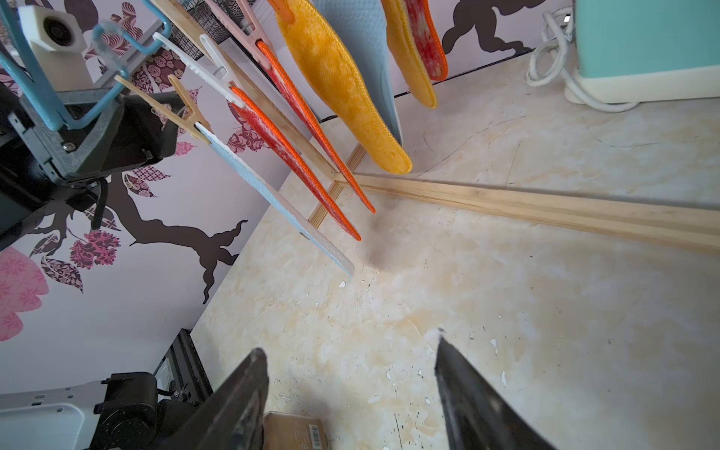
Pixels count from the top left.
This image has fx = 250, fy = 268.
- For this photo, is the point at 559,45 or the point at 569,381 closer to the camera?
- the point at 569,381
- What distance separates the point at 406,244 from the camera in metres?
- 0.370 m
- How far back from the lens is the point at 145,186 in metres?
- 0.633 m
- Tell me which of the point at 147,285 and the point at 531,383 sits nearer to the lens.
- the point at 531,383
